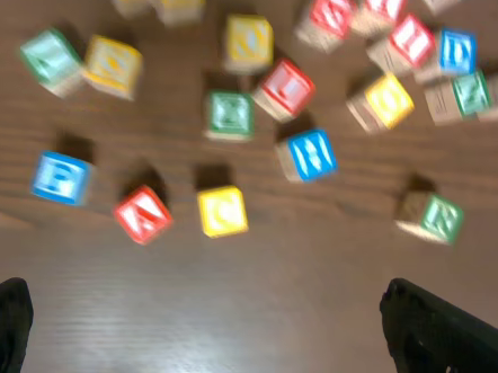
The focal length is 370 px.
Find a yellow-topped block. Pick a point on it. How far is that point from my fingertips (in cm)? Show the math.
Where the fingertips would meet: pixel (199, 300), depth ≈ 9.5 cm
Yellow-topped block: pixel (224, 220), depth ≈ 26.0 cm
Ahead = object depth - fingertip depth = 26.0 - 9.5 = 16.5 cm
Right of the fingertips ≈ 1.6 cm
Down from the fingertips ≈ 0.1 cm
Total distance = √(ahead² + right² + down²) = √(16.5² + 1.6² + 0.1²) = 16.6 cm
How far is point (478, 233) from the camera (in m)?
0.32
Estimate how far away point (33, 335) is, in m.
0.27
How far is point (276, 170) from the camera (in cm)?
29.6
